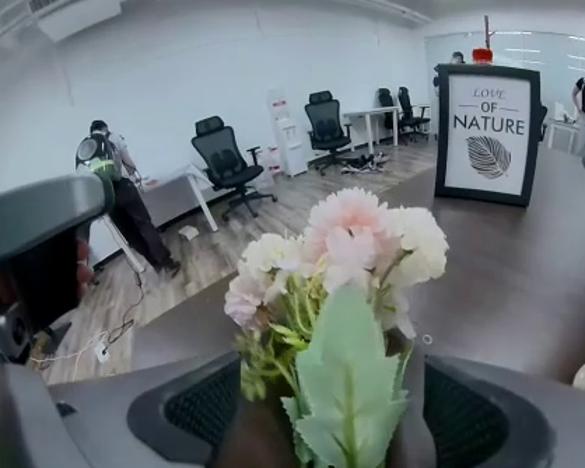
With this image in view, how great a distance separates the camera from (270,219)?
2.265 metres

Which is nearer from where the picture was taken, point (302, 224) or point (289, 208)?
point (302, 224)

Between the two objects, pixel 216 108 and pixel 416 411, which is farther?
pixel 216 108

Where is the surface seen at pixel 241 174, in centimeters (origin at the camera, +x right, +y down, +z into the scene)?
(-60.7, -70.0, 249.6)

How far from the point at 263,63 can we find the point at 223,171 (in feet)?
5.910

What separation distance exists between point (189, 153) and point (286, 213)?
168.2 cm

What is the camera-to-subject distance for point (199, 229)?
103.46 inches

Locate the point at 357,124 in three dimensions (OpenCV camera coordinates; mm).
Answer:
(1160, -2102, 3674)

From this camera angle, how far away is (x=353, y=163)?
299.4 centimetres

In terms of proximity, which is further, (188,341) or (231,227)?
(231,227)

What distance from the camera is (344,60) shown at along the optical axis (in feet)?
10.511

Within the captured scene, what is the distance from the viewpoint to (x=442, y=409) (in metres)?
0.047

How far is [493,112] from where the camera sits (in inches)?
7.91

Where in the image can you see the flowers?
(342, 251)

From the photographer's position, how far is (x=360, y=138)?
12.528ft

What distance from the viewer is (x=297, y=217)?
6.983ft

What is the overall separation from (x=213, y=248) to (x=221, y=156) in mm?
1189

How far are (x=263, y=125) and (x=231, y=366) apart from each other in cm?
350.1
